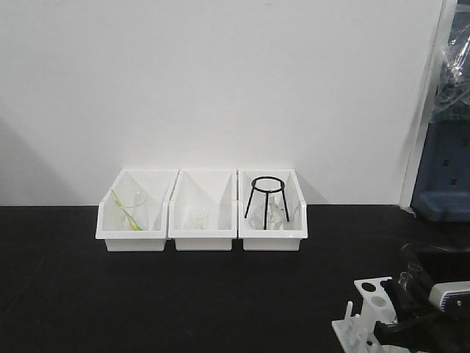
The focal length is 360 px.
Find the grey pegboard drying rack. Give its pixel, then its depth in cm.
(441, 191), 98.5 cm
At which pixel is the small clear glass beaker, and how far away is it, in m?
(199, 215), 0.970 m
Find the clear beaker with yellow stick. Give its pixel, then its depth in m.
(134, 210), 0.990 m
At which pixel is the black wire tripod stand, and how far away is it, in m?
(280, 190), 0.988 m
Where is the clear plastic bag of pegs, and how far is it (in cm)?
(452, 101), 82.1 cm
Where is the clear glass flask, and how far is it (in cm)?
(276, 220), 92.0 cm
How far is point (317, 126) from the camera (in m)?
0.939
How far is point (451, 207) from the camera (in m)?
0.927
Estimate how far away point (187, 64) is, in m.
0.878
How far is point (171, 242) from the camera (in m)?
0.829
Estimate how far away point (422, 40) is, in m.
0.859
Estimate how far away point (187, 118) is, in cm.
93.3
